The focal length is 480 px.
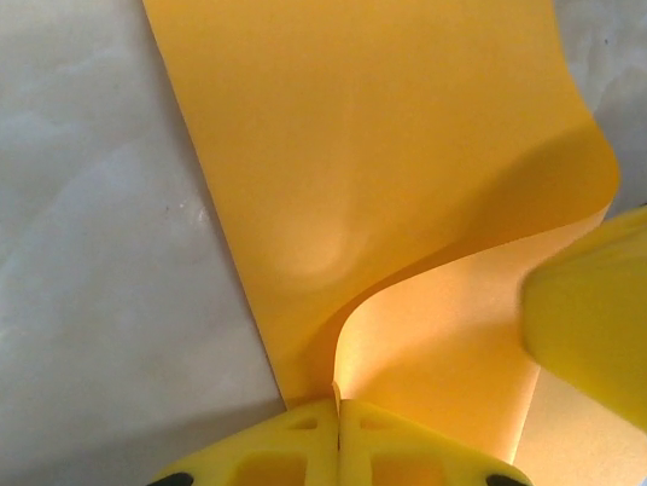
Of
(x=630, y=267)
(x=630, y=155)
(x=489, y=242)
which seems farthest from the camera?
(x=630, y=155)

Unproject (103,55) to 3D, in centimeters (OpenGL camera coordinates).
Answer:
(-3.5, 3.0, -7.6)

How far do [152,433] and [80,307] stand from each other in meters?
0.025

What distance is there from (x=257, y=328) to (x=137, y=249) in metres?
0.025

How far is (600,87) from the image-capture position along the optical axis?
4.97 inches

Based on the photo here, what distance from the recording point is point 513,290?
109 millimetres

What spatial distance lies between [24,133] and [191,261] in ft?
0.103

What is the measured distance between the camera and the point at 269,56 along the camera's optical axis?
0.287 feet

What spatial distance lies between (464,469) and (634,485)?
0.113 m

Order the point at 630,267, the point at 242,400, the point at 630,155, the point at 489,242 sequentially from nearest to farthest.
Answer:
1. the point at 630,267
2. the point at 242,400
3. the point at 489,242
4. the point at 630,155

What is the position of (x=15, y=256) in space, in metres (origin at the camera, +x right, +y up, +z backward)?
(-0.046, -0.002, -0.072)

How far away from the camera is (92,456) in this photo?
0.252 ft

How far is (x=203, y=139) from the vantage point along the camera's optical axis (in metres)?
0.083

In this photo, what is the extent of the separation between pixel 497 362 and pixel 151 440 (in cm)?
7.5

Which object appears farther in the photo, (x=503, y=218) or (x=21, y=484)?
(x=503, y=218)

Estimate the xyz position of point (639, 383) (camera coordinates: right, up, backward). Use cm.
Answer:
(4.5, -2.0, -6.6)

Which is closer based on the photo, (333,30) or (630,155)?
(333,30)

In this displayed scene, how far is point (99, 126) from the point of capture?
76 mm

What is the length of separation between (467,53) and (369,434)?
0.083 metres

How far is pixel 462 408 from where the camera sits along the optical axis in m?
0.104

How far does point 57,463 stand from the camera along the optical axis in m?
0.075

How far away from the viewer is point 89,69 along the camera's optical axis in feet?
0.248
